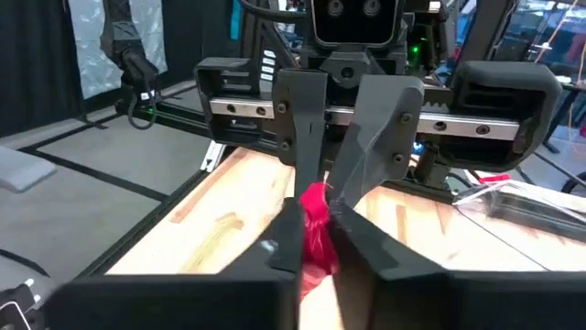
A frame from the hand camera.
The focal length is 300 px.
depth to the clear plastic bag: 0.494m.
